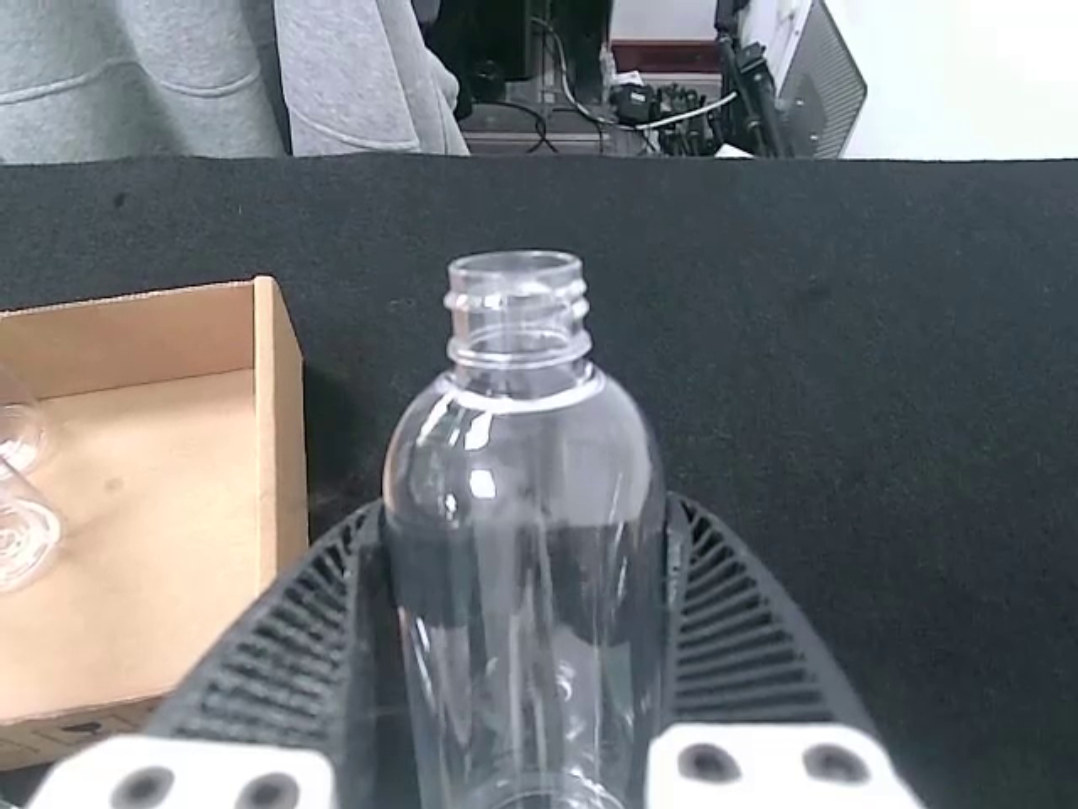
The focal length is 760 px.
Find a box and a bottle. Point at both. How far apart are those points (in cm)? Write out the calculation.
Box: at (170, 391), depth: about 33.4 cm
Bottle: at (522, 481), depth: about 12.4 cm
Offset in the image plane: about 15.6 cm
Depth offset = 33.4 - 12.4 = 21.0 cm
Total distance = sqrt(offset in the image plane^2 + depth offset^2) = sqrt(15.6^2 + 21.0^2) = 26.2 cm
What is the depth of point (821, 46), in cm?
105.3
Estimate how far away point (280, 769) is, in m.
0.089
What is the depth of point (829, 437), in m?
0.309
